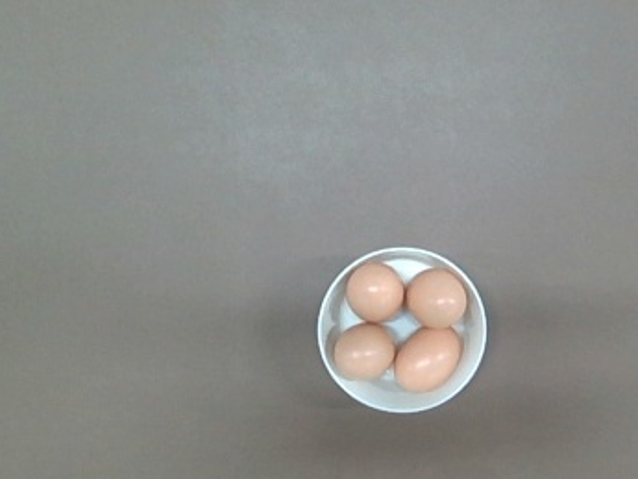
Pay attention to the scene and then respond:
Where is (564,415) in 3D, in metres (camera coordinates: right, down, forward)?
(0.194, 0.139, 0.540)

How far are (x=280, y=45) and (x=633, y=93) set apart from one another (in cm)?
26.4

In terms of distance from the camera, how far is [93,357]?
57.5cm

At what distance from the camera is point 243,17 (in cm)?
54.4

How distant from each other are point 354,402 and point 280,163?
19.2 centimetres

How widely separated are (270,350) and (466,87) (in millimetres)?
248

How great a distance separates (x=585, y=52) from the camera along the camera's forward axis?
520mm

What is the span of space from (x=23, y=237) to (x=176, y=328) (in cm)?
13.3

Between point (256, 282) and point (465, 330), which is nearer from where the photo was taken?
point (465, 330)

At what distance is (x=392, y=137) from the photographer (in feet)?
1.768

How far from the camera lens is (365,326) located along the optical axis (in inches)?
20.16

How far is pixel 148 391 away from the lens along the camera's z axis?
22.53 inches

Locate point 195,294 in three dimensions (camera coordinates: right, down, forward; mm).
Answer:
(-93, 43, 563)

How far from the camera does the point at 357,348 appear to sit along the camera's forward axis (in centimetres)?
50.1

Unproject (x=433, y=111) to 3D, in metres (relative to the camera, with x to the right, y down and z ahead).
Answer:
(0.086, -0.094, 0.534)

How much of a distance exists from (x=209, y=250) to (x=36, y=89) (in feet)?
0.562

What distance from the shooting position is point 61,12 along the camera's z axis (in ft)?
1.829

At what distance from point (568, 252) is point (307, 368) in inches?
8.69

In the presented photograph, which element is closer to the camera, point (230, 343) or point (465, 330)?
point (465, 330)

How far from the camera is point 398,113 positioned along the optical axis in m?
0.537

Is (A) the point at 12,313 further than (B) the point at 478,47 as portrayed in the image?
Yes
